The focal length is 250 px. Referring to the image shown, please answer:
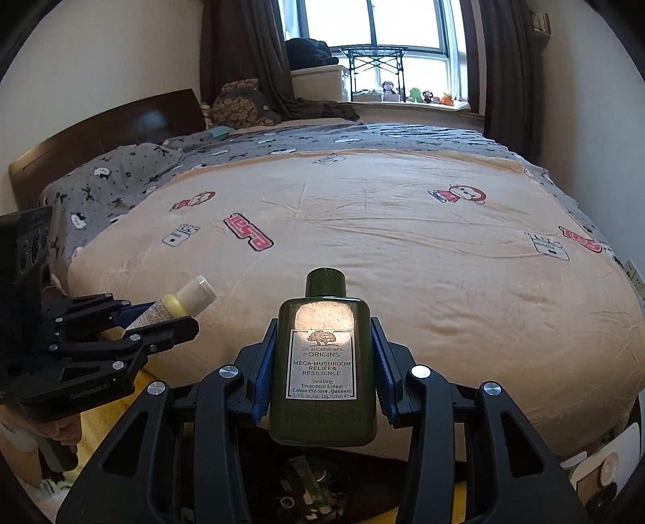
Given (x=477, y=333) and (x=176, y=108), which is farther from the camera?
(x=176, y=108)

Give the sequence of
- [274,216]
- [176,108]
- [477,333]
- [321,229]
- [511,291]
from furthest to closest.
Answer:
[176,108], [274,216], [321,229], [511,291], [477,333]

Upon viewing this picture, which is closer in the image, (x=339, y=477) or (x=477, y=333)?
(x=477, y=333)

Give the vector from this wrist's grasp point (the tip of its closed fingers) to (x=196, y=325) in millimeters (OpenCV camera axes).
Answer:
(-87, 5, 22)

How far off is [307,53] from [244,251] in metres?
1.851

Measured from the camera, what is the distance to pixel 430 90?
177.1cm

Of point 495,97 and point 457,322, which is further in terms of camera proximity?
point 495,97

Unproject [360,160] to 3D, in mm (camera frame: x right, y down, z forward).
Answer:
(99, -265, 585)

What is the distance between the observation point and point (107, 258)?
0.373 meters

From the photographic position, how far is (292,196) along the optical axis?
0.445m

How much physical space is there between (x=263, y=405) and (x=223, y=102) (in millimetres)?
2000

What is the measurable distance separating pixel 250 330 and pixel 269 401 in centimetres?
14.4

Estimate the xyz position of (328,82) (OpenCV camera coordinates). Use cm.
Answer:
(5.1, -133.2, 145.6)

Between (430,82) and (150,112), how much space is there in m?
2.360

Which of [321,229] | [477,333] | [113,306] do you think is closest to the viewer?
[113,306]

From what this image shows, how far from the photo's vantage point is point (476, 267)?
0.781 feet

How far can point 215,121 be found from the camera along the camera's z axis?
1545 mm

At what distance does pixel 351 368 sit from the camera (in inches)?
3.39

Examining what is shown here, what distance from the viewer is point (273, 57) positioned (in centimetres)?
125.8

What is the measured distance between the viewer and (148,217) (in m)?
0.500

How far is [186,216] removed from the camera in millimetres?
451

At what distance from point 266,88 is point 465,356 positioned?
1.959m

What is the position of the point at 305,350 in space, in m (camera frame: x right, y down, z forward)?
(-0.006, 0.033, 0.092)

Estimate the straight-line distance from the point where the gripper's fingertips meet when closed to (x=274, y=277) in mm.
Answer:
148

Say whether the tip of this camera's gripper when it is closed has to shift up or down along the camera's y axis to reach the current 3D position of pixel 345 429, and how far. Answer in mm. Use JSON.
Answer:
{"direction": "down", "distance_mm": 21}

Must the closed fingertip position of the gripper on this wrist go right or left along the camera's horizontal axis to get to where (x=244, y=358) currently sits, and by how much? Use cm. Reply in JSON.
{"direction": "left", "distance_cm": 3.0}

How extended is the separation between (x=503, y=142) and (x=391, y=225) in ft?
5.135
